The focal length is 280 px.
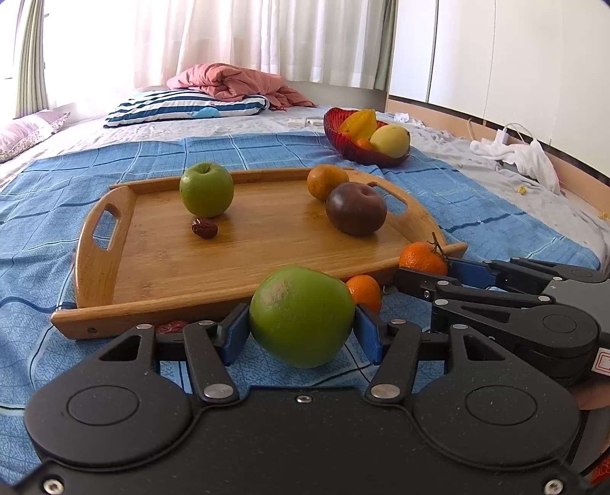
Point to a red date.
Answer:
(172, 328)

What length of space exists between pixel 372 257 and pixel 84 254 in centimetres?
26.5

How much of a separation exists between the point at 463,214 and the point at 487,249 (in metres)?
0.122

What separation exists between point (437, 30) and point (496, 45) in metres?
0.401

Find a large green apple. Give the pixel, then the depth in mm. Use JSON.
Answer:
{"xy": [301, 316], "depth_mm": 125}

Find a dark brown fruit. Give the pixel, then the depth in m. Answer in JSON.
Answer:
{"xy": [355, 213], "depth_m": 0.286}

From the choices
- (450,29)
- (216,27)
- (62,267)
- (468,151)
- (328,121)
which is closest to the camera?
(62,267)

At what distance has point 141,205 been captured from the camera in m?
0.322

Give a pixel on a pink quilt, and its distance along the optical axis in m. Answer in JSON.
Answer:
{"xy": [229, 82], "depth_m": 1.027}

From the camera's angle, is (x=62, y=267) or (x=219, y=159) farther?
(x=219, y=159)

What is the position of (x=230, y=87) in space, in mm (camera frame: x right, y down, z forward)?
(-304, -638, 1041)

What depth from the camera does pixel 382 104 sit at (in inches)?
74.01

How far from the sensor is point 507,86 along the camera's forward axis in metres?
0.879

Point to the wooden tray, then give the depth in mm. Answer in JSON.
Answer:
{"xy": [160, 282], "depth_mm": 211}

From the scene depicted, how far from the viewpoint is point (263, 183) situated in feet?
1.330

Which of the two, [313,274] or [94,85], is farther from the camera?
[94,85]

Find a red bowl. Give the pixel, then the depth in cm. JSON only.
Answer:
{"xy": [362, 154], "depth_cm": 57.3}

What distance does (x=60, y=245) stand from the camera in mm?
230

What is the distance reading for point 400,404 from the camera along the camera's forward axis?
55mm

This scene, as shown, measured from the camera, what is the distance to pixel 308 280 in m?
0.136

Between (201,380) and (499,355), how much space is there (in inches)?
3.43

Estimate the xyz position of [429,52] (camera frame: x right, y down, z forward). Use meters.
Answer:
(0.712, -1.062, 1.230)

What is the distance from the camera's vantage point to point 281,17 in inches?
52.61
